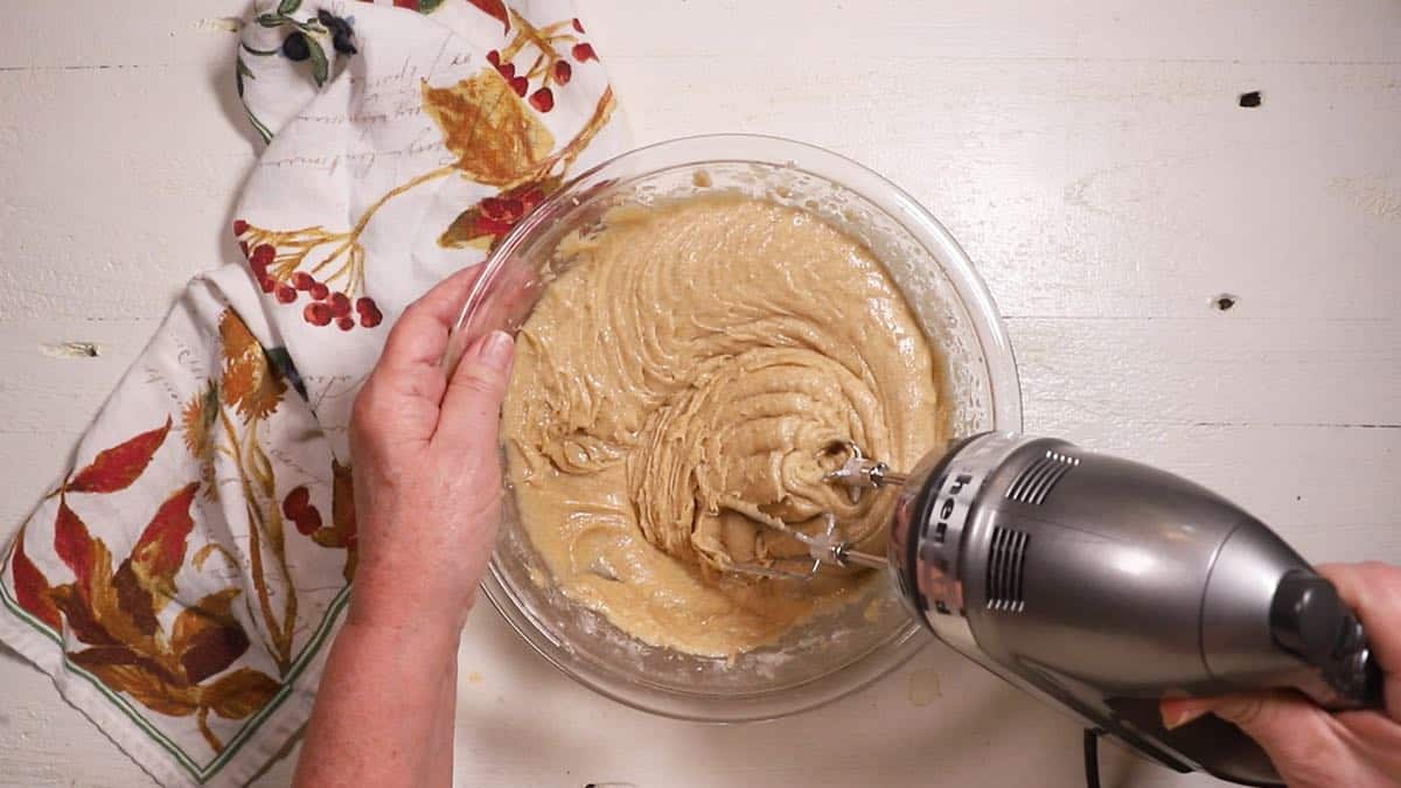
How long is it, the silver hand mixer body?
[1] 7.8 inches
[2] 4.1 inches
[3] 27.4 inches
[4] 14.6 inches
1
How far should the jaws open to grab the silver hand mixer body?
[1] 3.6 inches
[2] 5.1 inches
1
Find the true width of the glass bowl rim.
[1] 23.1 inches
[2] 10.6 inches
2
How far away from the viewer does the glass bowl rim sit?
[1] 12.3 inches
[2] 24.0 inches
2
